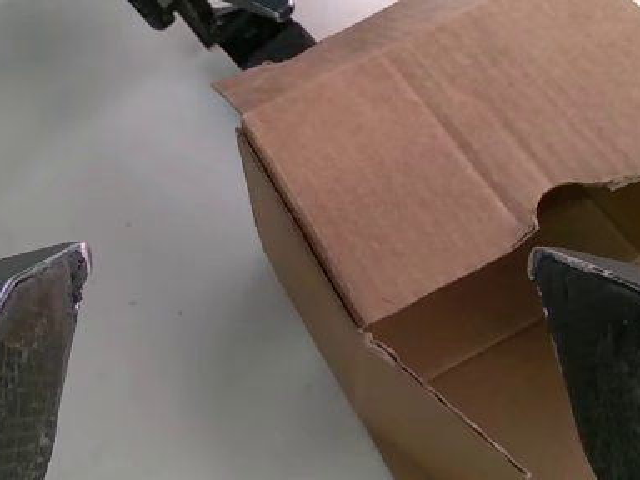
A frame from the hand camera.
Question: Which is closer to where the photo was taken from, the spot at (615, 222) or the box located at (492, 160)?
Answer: the box located at (492, 160)

